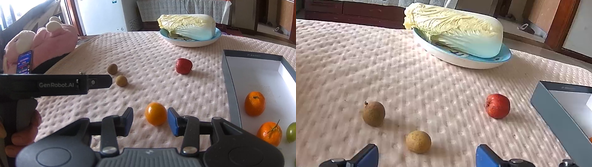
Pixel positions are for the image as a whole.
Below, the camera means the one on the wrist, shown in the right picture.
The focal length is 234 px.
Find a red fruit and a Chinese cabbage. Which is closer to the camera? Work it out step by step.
Red fruit: pixel (497, 105), depth ≈ 29.6 cm
Chinese cabbage: pixel (456, 28), depth ≈ 41.6 cm
Depths: 29.6 < 41.6
Closer: red fruit
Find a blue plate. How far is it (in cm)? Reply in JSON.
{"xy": [459, 59], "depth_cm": 38.3}
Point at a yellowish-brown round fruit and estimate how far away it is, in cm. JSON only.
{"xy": [418, 141], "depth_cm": 22.5}
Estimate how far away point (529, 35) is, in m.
2.82
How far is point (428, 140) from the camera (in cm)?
23.1
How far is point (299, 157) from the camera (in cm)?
18.9
